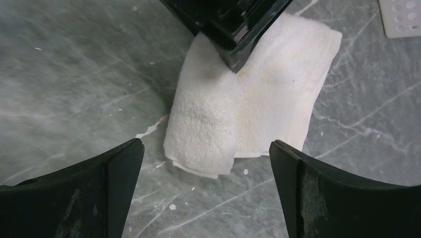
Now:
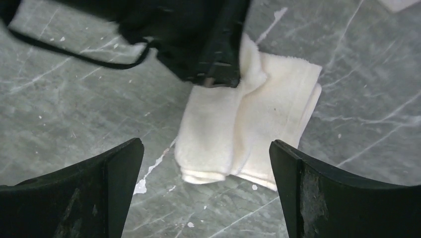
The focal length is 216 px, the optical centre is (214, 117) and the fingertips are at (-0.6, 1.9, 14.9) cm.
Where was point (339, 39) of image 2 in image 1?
[348, 45]
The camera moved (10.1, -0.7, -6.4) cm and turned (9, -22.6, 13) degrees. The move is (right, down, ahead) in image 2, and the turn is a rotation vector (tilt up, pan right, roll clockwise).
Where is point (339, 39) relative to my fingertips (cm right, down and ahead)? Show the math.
In image 1: (348, 45)
Lens distortion: small
Corrected for the turn = (348, 45) rotated by (-9, 22.6, -13) degrees = (470, 11)
Parallax in x = 470 - 339 = 131 px
Pixels from centre = 470 - 214 = 256 px
Depth = (focal length * move right - pixels from centre * move ahead) / parallax = (216 * 10.1 - 256 * (-6.4)) / 131 = (2181.6 - (-1638.4)) / 131 = 3820 / 131 = 29.2 cm
Right of the camera ~ 17.1 cm
Down from the camera ~ -10.8 cm
From the fingertips = (right, down, depth) - fingertips = (17.1, -10.8, 29.2) - (-0.6, 1.9, 14.9) = (17.7, -12.7, 14.3) cm
Would closing now pinch that exact spot? no
